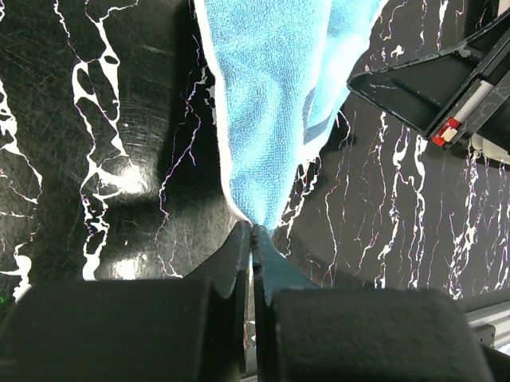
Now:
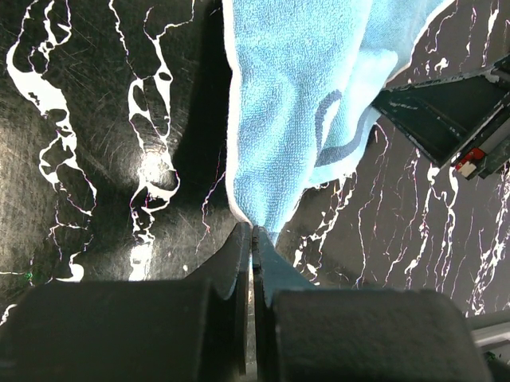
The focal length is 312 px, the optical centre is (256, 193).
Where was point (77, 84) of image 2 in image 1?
[14, 66]
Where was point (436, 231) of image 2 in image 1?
[406, 216]
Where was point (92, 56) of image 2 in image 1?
[29, 38]
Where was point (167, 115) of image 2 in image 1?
[116, 99]
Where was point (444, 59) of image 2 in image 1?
[399, 46]
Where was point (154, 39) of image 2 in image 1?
[97, 22]
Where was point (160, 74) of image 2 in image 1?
[106, 57]
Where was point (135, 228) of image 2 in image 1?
[87, 216]
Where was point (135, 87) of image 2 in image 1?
[79, 70]
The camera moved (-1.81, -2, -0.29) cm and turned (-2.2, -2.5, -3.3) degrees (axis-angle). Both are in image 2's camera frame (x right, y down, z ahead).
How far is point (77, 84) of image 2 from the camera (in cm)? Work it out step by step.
In image 1: (14, 66)
Lens distortion: small
Without the rotation = (14, 66) rotated by (2.2, 2.5, 3.3) degrees = (39, 43)
Parallax in y = 43 - 84 = -41 px
Pixels from centre = 43 - 193 = -150 px
Depth = (focal length · move down - pixels from centre · move ahead) / parallax = (312 · (-2) - (-150) · (-0.29)) / (-41) = (-624 - 43.5) / (-41) = -667.5 / (-41) = 16.3 cm
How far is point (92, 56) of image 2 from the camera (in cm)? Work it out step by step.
In image 1: (29, 38)
Lens distortion: small
Without the rotation = (29, 38) rotated by (2.2, 2.5, 3.3) degrees = (54, 15)
Parallax in y = 15 - 56 = -41 px
Pixels from centre = 15 - 193 = -178 px
Depth = (focal length · move down - pixels from centre · move ahead) / parallax = (312 · (-2) - (-178) · (-0.29)) / (-41) = (-624 - 51.62) / (-41) = -675.62 / (-41) = 16.5 cm
